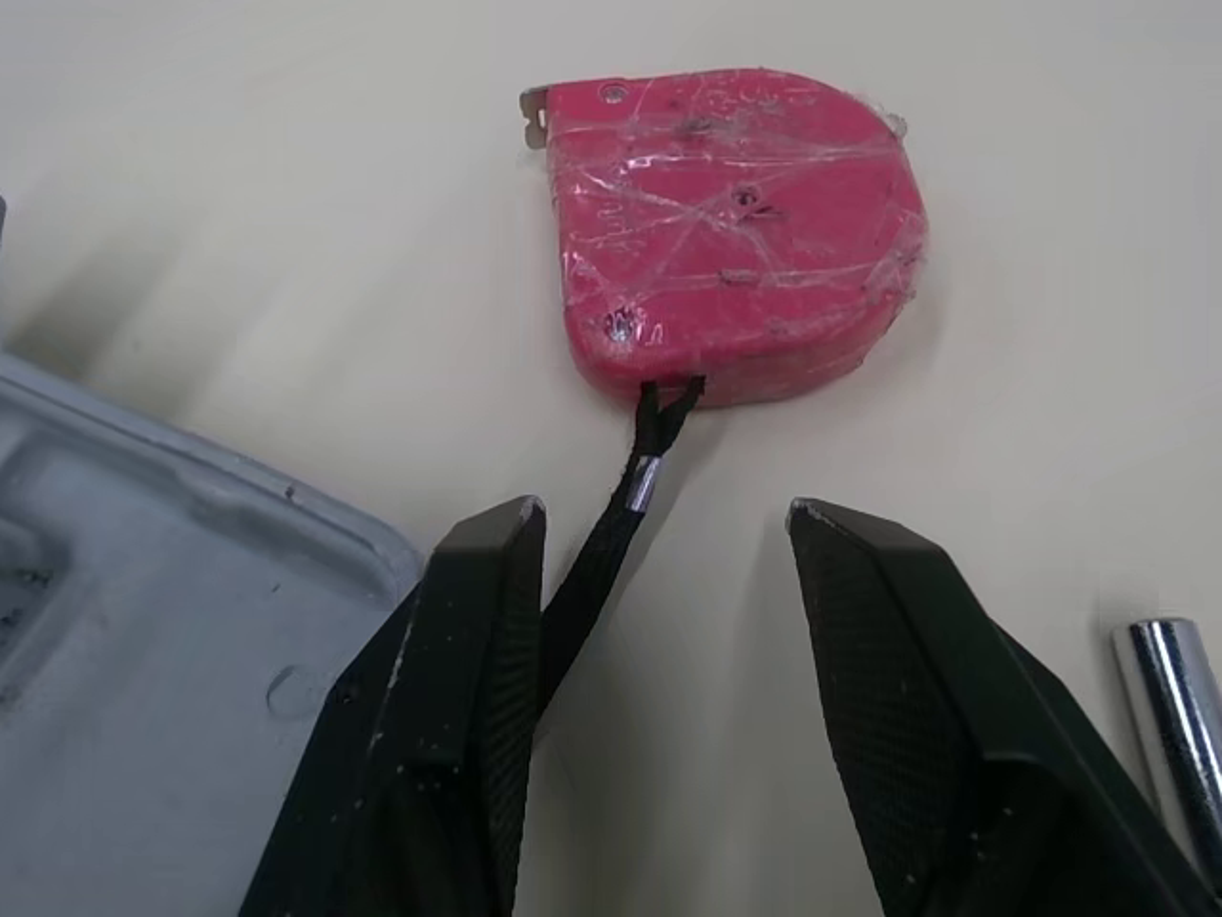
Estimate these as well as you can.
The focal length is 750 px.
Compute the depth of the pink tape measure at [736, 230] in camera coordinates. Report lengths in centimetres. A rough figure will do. 11 centimetres.
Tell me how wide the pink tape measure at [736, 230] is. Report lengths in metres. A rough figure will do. 0.06 metres.
